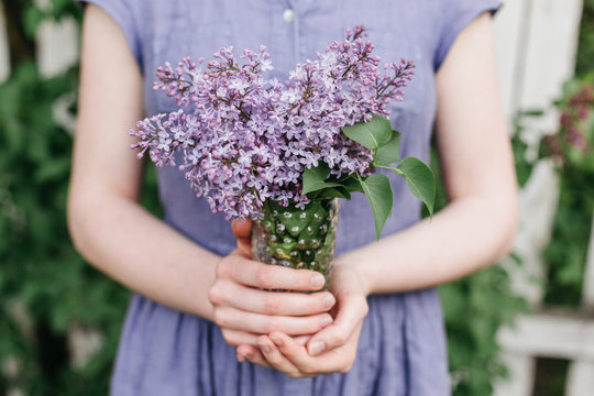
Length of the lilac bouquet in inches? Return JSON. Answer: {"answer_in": 9.7}
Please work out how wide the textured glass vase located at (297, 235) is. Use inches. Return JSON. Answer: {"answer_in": 3.1}
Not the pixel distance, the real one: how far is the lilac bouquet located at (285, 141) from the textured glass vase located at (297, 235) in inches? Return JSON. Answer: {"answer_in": 4.5}
